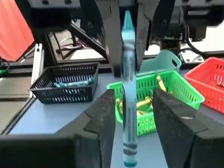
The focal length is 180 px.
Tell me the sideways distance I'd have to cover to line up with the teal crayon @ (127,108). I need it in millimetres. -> 3 millimeters left
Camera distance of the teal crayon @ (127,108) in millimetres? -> 112 millimeters
